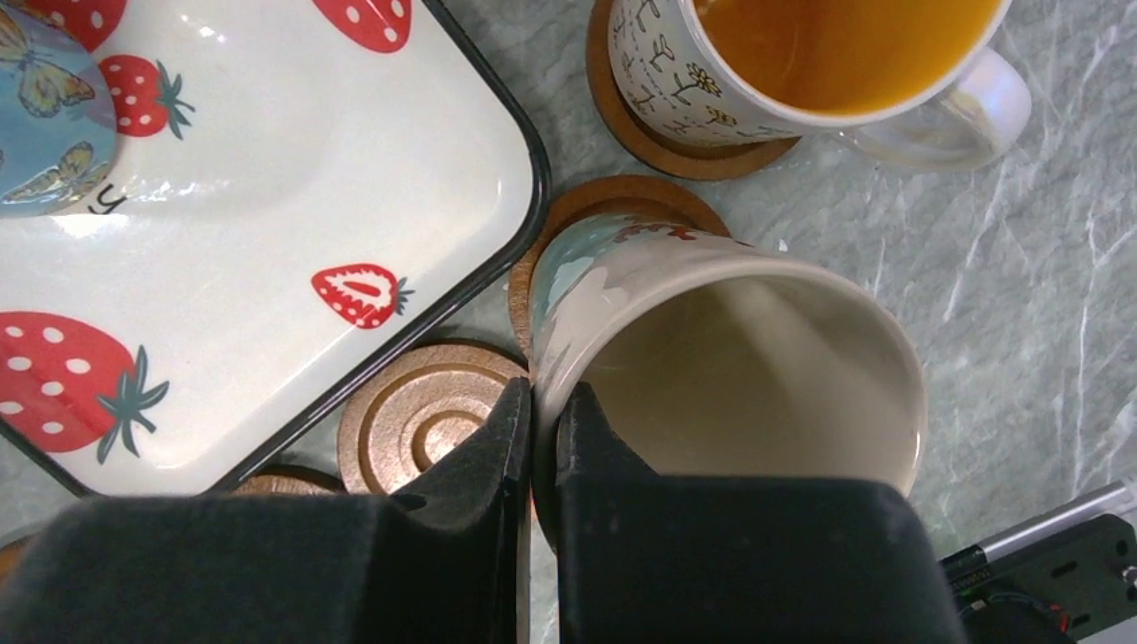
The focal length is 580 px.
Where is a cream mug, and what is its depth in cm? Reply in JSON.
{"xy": [740, 354], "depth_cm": 18.7}
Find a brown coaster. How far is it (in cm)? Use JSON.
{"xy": [420, 408], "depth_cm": 27.7}
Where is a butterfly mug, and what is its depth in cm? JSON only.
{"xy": [56, 128], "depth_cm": 20.6}
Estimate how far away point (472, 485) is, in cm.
8.1
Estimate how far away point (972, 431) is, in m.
0.316
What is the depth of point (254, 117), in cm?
24.6
